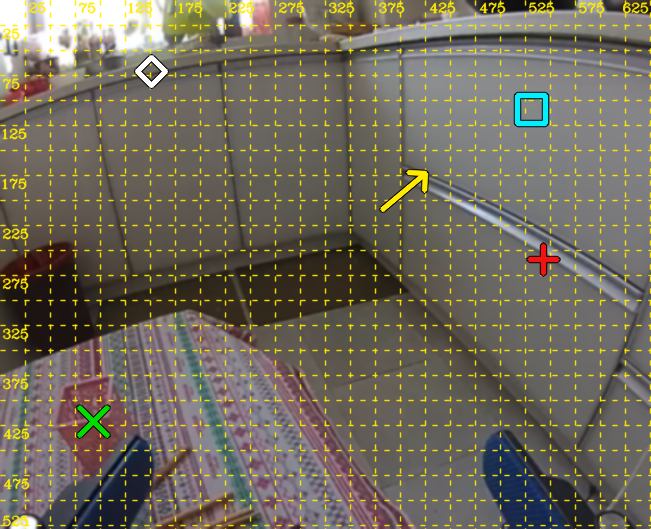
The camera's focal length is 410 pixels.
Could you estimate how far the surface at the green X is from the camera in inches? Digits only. 14.7
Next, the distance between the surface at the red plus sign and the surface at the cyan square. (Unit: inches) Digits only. 10.1
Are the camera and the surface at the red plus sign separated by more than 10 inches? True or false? true
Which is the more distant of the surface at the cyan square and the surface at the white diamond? surface at the white diamond
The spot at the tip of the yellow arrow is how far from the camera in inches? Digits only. 38.0
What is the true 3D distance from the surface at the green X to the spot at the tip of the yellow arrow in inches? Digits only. 34.1
